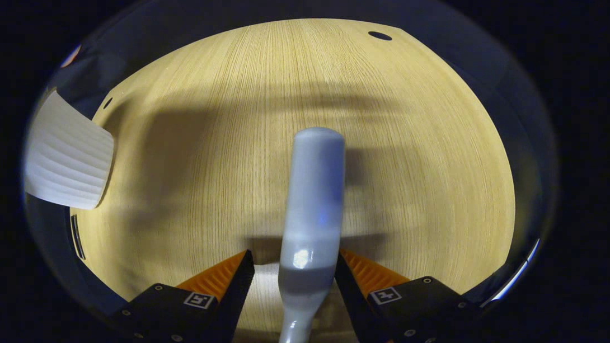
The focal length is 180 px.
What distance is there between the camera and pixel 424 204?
0.449 ft

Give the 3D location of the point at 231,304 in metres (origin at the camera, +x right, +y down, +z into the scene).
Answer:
(-0.035, 0.077, 0.065)

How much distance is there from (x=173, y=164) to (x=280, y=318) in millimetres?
198

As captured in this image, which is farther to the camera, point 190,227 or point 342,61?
point 342,61

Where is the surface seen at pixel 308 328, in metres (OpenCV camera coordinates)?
(0.008, 0.129, 0.088)

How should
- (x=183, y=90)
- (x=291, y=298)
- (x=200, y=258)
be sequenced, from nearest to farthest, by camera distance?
(x=291, y=298) → (x=200, y=258) → (x=183, y=90)

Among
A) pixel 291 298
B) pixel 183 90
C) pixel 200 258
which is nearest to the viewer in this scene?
pixel 291 298

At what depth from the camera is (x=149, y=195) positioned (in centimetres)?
14.3

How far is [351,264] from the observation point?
99 millimetres

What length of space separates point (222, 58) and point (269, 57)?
0.267 ft

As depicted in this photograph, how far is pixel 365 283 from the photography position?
0.077 metres

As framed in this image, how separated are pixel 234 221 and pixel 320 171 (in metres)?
0.085

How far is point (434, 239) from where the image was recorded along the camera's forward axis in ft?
0.414

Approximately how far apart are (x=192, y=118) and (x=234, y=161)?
0.089 m

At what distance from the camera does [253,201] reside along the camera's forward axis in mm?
138

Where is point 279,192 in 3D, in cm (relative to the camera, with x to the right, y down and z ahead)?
(-1.9, 1.8, 14.1)

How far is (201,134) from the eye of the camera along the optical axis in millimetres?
162

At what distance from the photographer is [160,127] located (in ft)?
0.563

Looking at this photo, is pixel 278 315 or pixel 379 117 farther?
pixel 379 117

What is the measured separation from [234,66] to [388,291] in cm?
29.5

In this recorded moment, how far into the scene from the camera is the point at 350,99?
168 mm

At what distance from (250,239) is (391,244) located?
0.378 feet
